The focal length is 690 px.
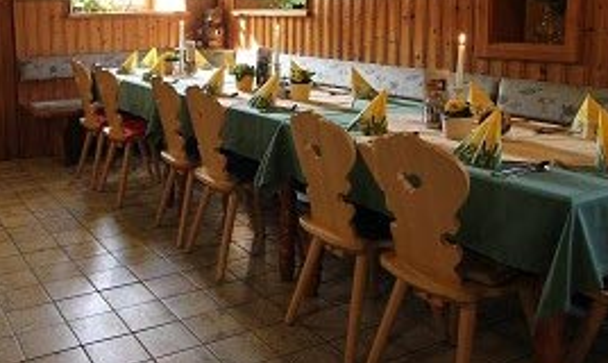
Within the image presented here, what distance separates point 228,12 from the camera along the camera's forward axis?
6457 millimetres

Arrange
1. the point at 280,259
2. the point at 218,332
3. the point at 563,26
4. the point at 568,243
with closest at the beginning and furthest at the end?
the point at 568,243
the point at 218,332
the point at 280,259
the point at 563,26

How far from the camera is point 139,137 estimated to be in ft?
14.6

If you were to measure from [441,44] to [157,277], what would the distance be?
246 cm

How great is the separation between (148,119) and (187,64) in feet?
2.15

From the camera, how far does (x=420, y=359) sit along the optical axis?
2.77 metres

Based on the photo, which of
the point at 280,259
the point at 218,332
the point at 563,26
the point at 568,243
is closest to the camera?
the point at 568,243

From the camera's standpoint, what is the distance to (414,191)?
2237mm

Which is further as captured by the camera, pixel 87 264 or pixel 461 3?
pixel 461 3

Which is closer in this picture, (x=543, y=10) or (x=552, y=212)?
(x=552, y=212)

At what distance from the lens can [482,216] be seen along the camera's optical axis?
2.31 metres

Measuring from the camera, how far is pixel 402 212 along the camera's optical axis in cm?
232

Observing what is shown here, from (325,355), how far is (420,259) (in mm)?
634

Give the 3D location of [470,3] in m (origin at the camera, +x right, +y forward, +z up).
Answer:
(1.00, 4.42, 1.11)

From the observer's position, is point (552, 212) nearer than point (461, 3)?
Yes

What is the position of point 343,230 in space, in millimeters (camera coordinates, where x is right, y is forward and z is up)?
(131, 2642, -172)

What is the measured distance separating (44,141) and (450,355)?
419 cm

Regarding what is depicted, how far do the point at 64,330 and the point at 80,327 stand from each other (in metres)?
0.07

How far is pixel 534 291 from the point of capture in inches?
94.3

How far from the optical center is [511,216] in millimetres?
2219

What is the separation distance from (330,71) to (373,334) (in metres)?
2.91

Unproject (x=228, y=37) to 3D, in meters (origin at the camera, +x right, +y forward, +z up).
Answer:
(-0.73, 6.49, 1.39)

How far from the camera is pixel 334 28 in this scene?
5.39m
